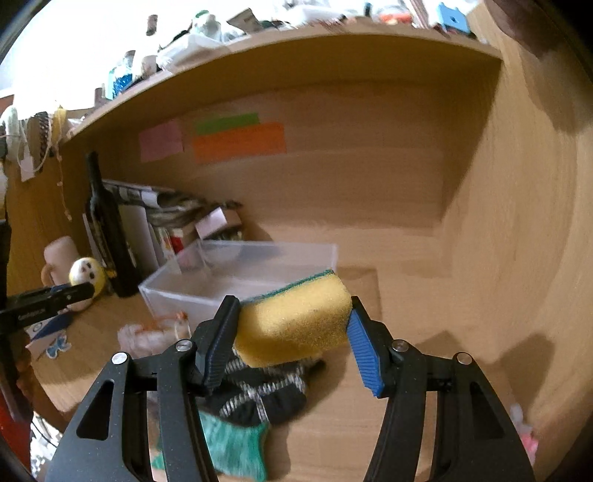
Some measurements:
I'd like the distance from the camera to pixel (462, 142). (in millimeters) roughly 273 mm
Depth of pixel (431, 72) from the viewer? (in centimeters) roughly 22.7 cm
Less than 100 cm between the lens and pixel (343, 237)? yep
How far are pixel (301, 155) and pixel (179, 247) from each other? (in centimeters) roughly 30.6 cm
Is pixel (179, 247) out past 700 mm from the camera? nope
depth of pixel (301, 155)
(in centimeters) roughly 42.2 cm
